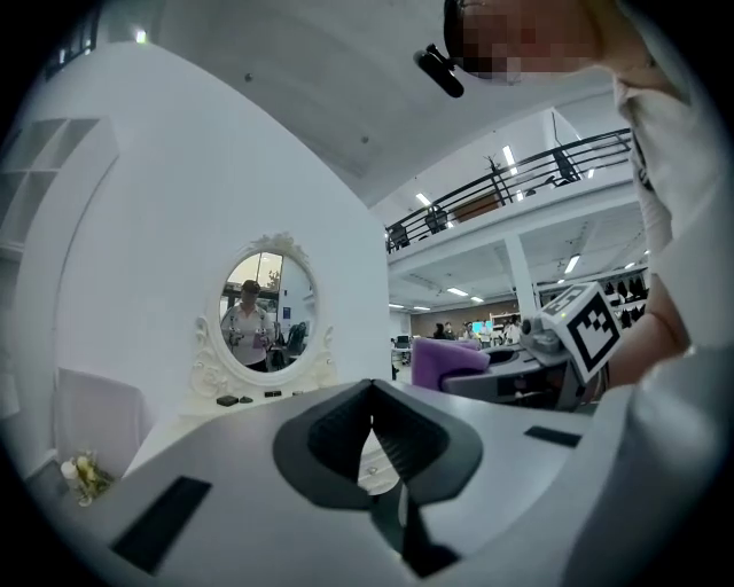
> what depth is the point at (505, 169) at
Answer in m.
~2.07 m
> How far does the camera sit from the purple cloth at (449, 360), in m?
~0.16 m
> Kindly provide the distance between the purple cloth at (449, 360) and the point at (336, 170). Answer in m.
~5.29 m
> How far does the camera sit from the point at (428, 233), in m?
~3.28 m
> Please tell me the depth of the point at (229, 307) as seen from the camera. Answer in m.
~0.61 m
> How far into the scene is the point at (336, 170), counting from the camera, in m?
~4.09 m
